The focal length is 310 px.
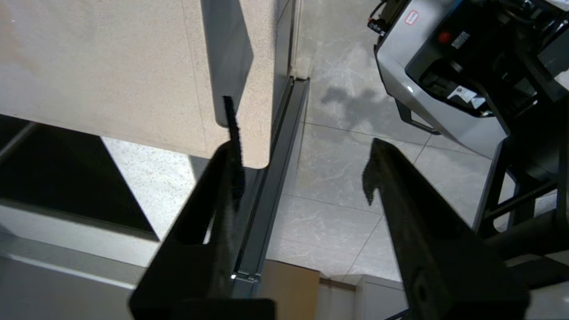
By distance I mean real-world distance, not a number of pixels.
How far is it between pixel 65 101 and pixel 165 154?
0.101 m

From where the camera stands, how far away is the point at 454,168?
134.5 cm

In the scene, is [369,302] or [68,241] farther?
[369,302]

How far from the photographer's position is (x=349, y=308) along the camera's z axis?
2348 millimetres

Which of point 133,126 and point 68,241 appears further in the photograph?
point 68,241

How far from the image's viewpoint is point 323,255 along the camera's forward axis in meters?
2.188

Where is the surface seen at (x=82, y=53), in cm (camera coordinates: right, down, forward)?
(-15.7, -8.3, 23.1)

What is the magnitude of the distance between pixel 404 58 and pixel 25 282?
3.517ft

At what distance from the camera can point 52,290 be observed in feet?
2.259

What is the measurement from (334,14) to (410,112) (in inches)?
16.05

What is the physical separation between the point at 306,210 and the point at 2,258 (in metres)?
1.384

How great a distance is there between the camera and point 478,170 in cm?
132.1

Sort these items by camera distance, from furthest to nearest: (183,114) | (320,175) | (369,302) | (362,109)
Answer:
1. (369,302)
2. (320,175)
3. (362,109)
4. (183,114)

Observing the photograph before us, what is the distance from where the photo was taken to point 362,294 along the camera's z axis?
2228 mm

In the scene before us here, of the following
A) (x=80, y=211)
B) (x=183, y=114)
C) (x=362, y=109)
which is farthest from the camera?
(x=362, y=109)

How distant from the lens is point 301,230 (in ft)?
6.623

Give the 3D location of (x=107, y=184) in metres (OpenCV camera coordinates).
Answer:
(-0.385, 0.052, 0.651)

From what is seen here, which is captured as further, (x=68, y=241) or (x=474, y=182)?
(x=474, y=182)

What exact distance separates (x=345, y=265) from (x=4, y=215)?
6.584 ft

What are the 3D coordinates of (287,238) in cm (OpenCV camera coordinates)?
(1.5, 55.0, 214.3)

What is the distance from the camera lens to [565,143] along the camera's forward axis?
0.468 meters

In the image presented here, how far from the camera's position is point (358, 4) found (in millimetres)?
971

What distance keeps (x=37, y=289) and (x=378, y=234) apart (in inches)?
63.73
